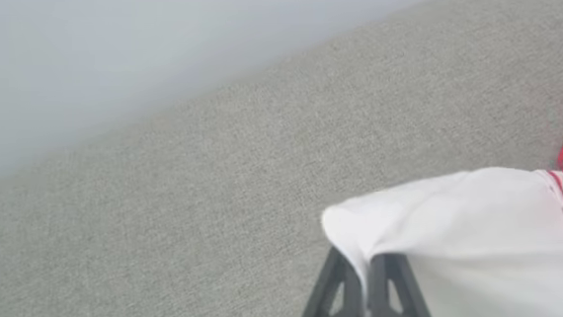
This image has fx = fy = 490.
nearest to cam (pixel (235, 296)|pixel (66, 60)) - Pixel (235, 296)
farther from viewpoint pixel (191, 198) vs pixel (164, 29) - Pixel (164, 29)
closer to viewer pixel (348, 73) vs pixel (165, 52) - Pixel (348, 73)
dist pixel (191, 198) to pixel (235, 296) - 8.8cm
estimated depth of pixel (55, 34) - 54.3cm
pixel (164, 29) to pixel (66, 60) straight line - 10.3cm
